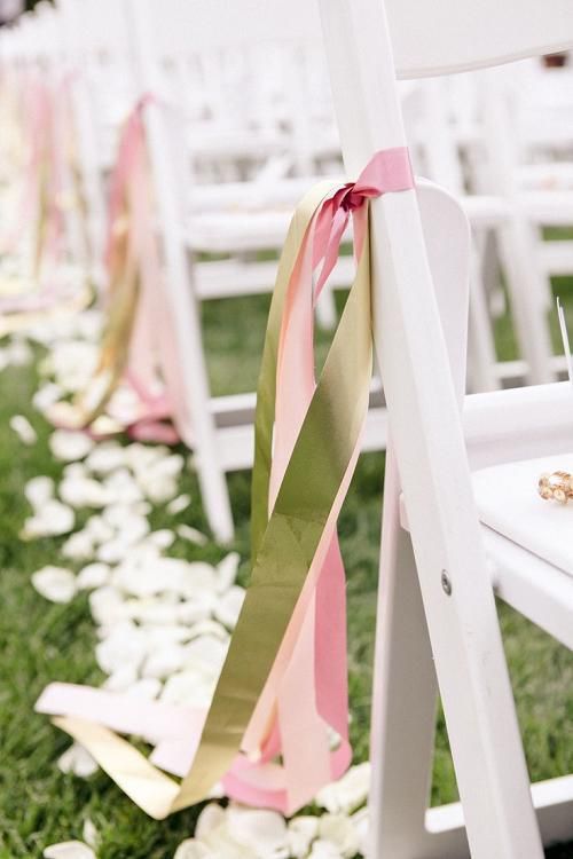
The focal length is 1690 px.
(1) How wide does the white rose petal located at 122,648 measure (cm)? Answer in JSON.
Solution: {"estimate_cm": 5}
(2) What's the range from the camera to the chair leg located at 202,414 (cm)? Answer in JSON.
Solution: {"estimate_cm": 253}
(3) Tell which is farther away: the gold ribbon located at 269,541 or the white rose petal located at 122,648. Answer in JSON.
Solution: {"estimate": "white rose petal"}
